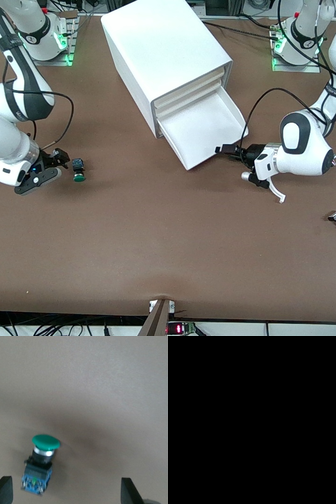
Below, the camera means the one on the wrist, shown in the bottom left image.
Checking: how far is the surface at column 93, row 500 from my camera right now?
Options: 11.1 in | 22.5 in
11.1 in
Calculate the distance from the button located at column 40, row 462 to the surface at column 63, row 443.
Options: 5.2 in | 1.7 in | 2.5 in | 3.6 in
1.7 in
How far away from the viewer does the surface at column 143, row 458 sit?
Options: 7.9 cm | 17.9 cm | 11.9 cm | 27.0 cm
27.0 cm
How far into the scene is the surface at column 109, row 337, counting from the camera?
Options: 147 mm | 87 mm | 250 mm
250 mm
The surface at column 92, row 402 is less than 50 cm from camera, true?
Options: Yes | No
Yes
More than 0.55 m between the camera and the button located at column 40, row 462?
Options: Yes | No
No
